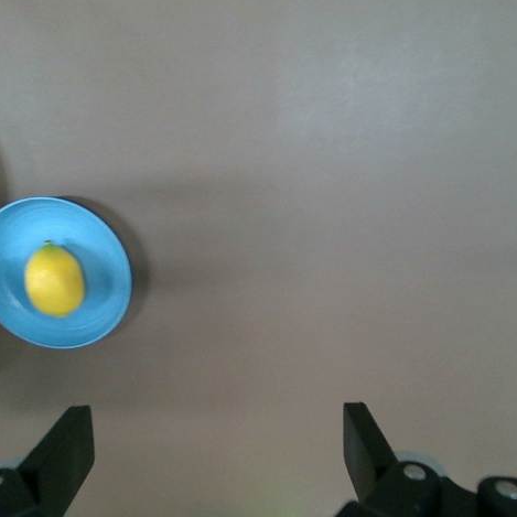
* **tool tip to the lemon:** 39cm.
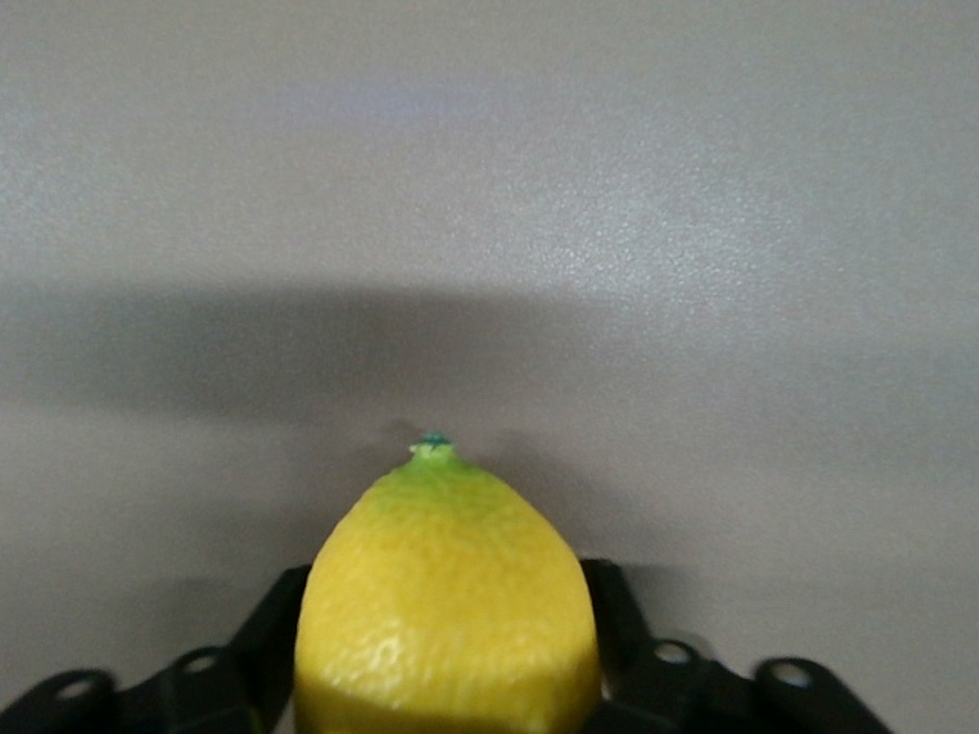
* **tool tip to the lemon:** 7cm.
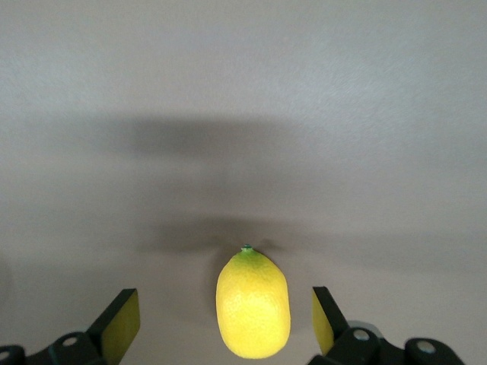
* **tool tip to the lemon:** 6cm.
